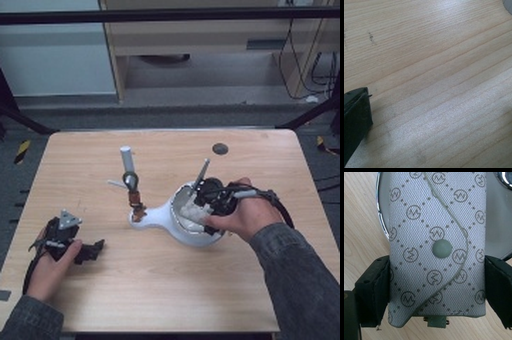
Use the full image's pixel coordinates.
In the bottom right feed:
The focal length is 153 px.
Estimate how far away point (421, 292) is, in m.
0.085
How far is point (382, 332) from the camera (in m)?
0.212
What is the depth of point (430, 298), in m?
0.085
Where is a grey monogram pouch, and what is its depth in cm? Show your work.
Location: (437, 242)
Edge pixels: (390, 249), (483, 249)
Apparent span = 483 - 390 = 93 px
Physical span ≈ 5.3 cm
Depth = focal length × physical span / apparent span = 153 × 5.3 / 93 = 8.7 cm
